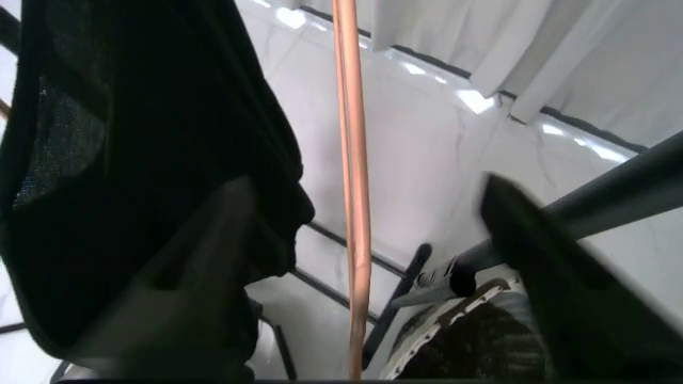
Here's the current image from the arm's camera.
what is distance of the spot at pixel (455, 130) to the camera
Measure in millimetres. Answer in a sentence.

Its depth is about 1179mm.

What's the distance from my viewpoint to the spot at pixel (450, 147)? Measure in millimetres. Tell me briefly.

About 1160mm from the camera.

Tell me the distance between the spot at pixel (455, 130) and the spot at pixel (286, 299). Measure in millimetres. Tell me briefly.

About 781mm apart.

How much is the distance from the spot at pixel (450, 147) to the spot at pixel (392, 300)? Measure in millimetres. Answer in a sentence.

I get 538mm.

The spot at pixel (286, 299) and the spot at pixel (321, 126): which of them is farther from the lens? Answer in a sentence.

The spot at pixel (321, 126) is the farther one.

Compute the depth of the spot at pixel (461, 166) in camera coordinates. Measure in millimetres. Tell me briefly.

Depth: 1137mm.

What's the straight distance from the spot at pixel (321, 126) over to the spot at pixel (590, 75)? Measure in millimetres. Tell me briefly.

816mm or so.

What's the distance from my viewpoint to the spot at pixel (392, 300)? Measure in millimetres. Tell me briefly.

997mm from the camera.

